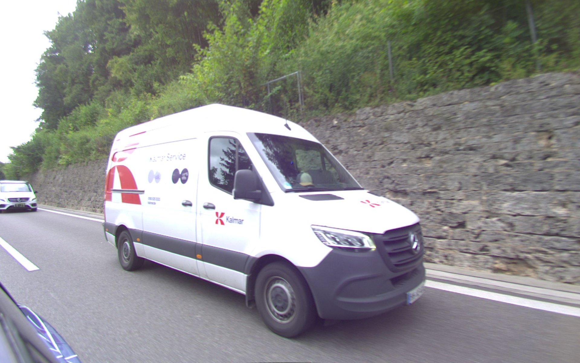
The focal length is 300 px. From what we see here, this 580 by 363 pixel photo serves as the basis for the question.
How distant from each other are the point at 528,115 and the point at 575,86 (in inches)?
26.3

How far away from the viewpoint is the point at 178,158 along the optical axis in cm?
441

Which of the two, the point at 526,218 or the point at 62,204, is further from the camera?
the point at 62,204

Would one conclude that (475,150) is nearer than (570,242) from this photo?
No

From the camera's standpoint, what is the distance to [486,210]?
4.91m

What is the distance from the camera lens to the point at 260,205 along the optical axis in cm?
388

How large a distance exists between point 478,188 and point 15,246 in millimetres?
10459

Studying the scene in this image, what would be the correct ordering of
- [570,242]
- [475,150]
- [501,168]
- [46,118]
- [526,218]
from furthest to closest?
[46,118], [475,150], [501,168], [526,218], [570,242]

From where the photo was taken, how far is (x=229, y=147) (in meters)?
5.28

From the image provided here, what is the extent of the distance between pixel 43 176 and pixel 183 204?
3243 cm

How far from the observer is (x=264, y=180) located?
5.32 metres

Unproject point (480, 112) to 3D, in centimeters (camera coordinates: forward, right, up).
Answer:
(535, 347, 117)

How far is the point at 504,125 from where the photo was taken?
504cm

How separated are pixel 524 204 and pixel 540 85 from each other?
1.90 m

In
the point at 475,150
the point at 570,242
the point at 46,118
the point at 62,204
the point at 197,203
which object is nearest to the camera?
the point at 197,203

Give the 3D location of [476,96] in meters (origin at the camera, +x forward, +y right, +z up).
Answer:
(5.44, 3.44, 1.47)

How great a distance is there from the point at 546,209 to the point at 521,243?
0.60 m

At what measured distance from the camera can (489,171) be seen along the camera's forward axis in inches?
197

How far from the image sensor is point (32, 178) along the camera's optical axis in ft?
109

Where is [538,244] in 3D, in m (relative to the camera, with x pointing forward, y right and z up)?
(4.38, 3.67, -0.90)

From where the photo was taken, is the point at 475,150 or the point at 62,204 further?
the point at 62,204

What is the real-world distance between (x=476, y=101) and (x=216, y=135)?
15.5 ft

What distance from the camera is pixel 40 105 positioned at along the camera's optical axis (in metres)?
54.3
